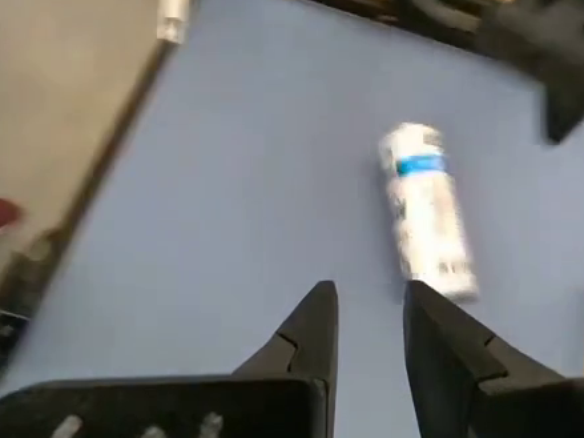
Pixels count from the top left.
3D distance between point 363,358 and point 302,225	12.9 centimeters
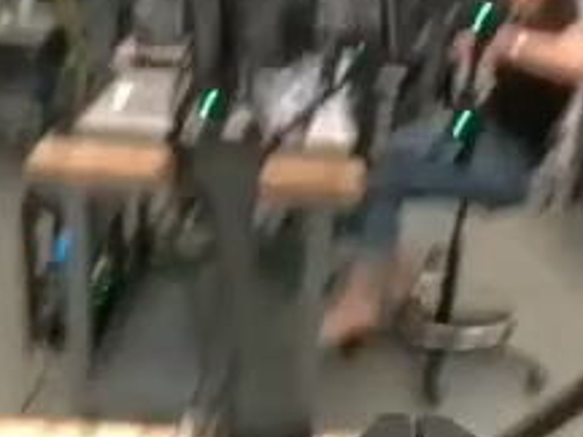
3D distance between point 109,163 and point 460,173	108.8 centimeters
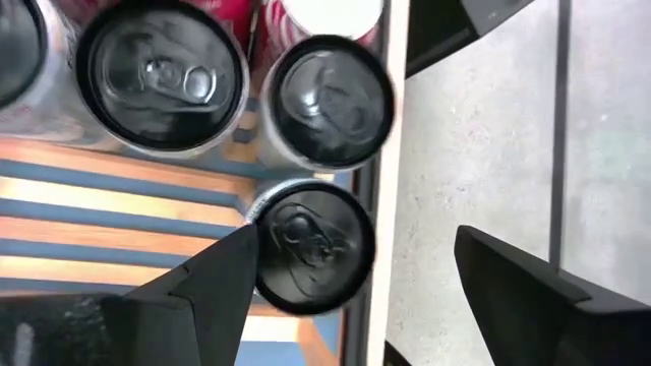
3D distance between point 449,99 and point 203,238	110.8 centimeters
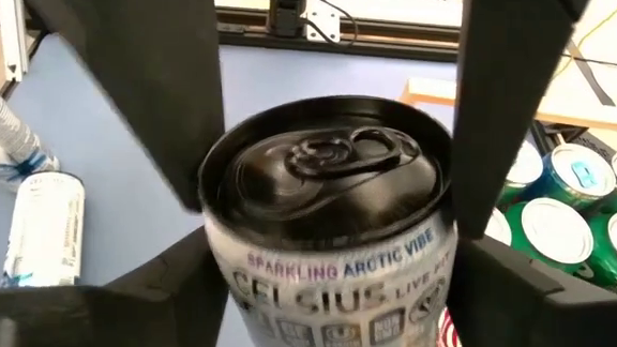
3D distance between point 11,42 and point 574,189	65.5 centimeters
